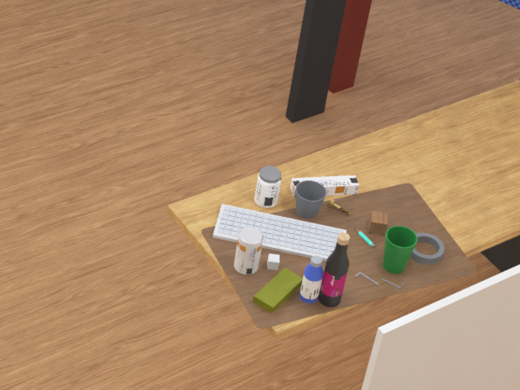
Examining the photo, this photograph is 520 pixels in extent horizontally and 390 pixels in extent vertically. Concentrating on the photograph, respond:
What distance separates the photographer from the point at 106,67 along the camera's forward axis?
18.022 feet

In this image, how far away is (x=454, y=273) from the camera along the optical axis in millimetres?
3760

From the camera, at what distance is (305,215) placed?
12.595 ft

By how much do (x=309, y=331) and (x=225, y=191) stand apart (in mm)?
854

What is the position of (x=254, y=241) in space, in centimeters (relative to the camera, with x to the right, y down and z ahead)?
(-1.4, 12.2, 357.6)

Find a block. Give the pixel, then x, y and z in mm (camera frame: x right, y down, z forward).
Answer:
(378,223), at (330, 80, 3806)

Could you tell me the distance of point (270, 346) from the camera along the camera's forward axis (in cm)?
448.8

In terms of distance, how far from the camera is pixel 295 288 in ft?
11.88

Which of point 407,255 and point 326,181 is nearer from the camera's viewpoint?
point 407,255

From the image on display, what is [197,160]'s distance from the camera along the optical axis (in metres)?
5.14

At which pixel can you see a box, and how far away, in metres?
[331, 184], 3.916 metres

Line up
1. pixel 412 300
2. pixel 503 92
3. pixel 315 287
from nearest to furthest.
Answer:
pixel 315 287
pixel 503 92
pixel 412 300

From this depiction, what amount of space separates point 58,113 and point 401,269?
6.490ft

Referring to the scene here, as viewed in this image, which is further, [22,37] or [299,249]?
[22,37]

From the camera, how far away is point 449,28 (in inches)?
236.59

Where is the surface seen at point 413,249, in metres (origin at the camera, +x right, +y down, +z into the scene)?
(0.426, 0.150, 3.777)

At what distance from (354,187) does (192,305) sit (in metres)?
0.91

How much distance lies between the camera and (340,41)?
539.1 cm

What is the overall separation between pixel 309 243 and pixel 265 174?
0.23m
